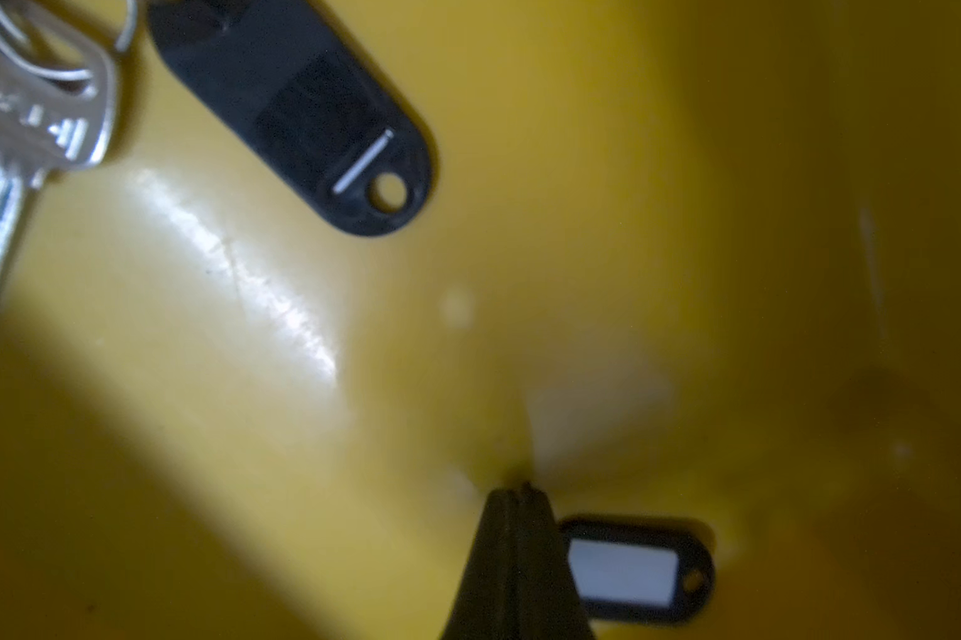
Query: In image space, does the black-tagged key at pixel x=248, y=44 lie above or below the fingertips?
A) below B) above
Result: B) above
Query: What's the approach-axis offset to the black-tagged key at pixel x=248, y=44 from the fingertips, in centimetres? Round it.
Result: 1 centimeter
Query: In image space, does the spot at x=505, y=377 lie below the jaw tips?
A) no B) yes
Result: A) no
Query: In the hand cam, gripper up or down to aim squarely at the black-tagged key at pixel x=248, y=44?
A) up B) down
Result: A) up
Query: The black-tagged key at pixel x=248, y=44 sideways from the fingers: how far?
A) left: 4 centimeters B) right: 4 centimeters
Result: A) left: 4 centimeters
